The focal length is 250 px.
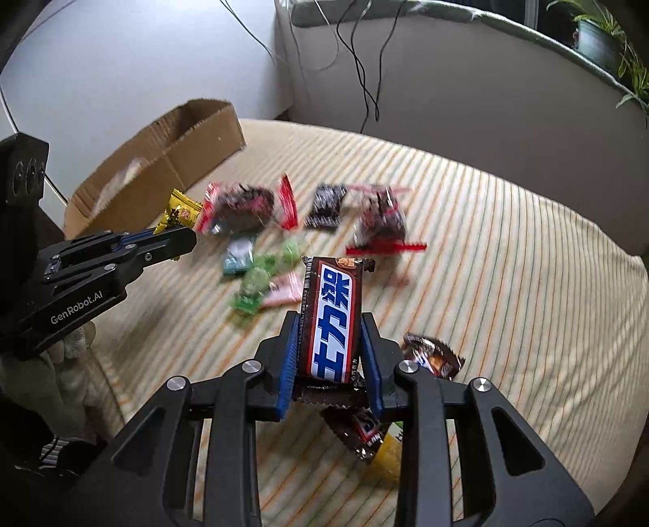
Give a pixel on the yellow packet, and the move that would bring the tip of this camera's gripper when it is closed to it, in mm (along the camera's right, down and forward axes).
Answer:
[181, 211], offset (-100, -67, 19)

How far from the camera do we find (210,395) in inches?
2.59

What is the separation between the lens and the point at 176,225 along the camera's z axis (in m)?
0.148

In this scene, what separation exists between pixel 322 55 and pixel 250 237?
0.547 meters

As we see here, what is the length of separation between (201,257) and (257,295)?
75 millimetres

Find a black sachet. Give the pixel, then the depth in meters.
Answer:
[327,205], 0.202 meters

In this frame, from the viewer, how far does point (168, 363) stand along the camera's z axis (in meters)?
0.148

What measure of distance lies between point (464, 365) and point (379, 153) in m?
0.218

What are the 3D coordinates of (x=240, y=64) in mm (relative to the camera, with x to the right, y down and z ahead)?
(-195, -440, 423)

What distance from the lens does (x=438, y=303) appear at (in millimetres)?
156

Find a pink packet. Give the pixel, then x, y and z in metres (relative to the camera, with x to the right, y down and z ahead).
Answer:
(286, 290), at (-0.027, 0.024, 0.172)

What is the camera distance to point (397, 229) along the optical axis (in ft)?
0.526

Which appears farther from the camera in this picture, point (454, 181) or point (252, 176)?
point (252, 176)

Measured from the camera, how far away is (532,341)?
0.125 metres

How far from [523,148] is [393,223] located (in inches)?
19.22

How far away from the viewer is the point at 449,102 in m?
0.408

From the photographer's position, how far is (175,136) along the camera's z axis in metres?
0.328

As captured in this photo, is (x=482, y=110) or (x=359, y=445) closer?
(x=359, y=445)

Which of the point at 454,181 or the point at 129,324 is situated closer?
the point at 129,324

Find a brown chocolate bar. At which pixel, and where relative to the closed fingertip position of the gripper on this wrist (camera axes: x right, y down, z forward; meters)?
(331,320), offset (0.001, -0.008, -0.022)

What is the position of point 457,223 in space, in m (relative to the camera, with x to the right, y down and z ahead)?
(0.111, -0.027, 0.188)
